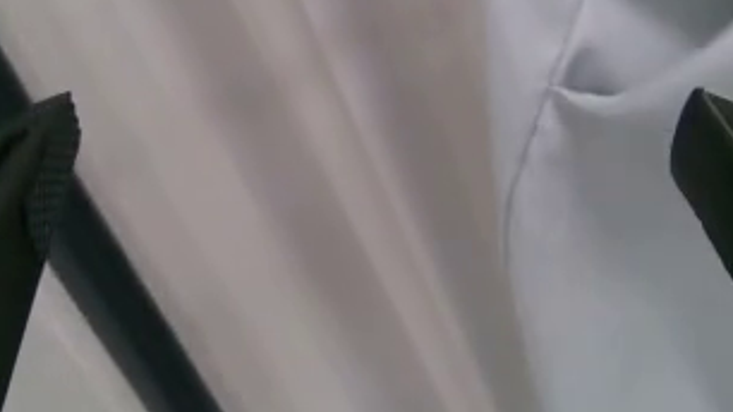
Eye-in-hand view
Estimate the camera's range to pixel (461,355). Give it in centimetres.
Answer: 107.9
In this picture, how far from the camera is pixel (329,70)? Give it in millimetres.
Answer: 837
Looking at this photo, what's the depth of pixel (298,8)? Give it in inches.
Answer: 31.3
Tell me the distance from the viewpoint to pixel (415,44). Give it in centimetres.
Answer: 84.7
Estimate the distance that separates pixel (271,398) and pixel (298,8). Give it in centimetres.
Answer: 52.2
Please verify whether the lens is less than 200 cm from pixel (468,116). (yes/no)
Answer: yes
